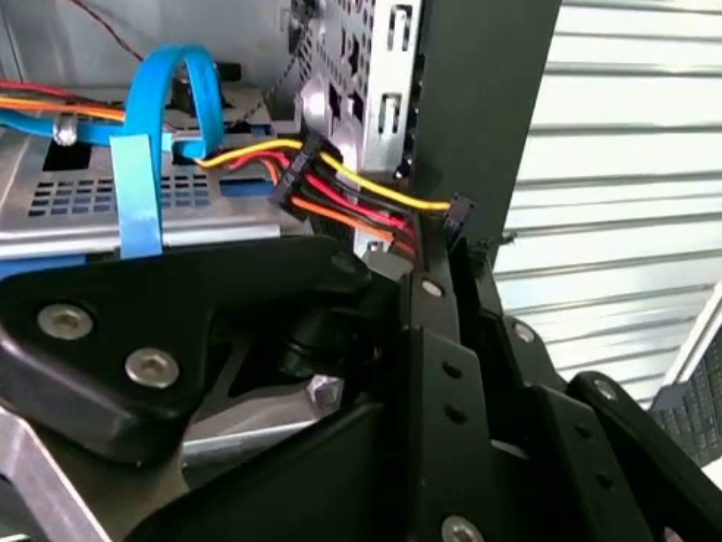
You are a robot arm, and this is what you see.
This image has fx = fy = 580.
Operator: Who is nearer to the camera, the keyboard located at (703, 394) or point (430, 492)?
Robot: point (430, 492)
Operator: What is the distance between the camera and point (342, 85)? No need to be exact.
Robot: 194 mm
Operator: From the camera, how far is point (502, 172)? No need to be exact.
Robot: 173 mm
